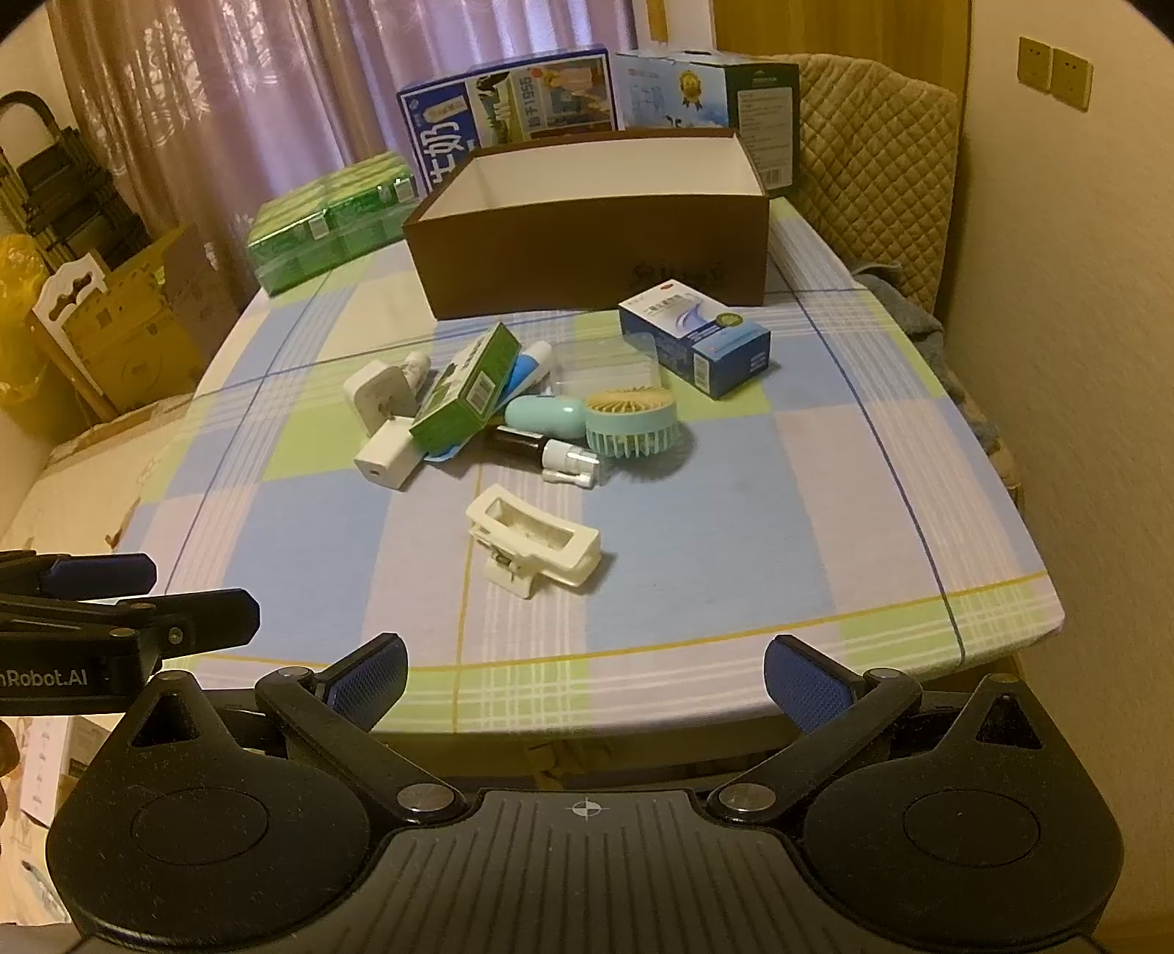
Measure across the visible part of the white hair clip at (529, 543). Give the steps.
True span ≈ 5.3 cm
Edge pixels: (508, 590), (544, 511)
Apparent span = √((544 − 508)² + (590 − 511)²) = 87 px
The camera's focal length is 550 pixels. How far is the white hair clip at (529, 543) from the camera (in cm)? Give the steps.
Depth = focal length × true span / apparent span = 550 × 5.3 / 87 = 33.5 cm
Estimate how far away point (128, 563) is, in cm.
17.9
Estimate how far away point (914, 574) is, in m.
0.296
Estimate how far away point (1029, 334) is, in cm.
69.0
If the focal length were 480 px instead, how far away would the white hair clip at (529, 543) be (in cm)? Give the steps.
Depth = focal length × true span / apparent span = 480 × 5.3 / 87 = 29.2 cm
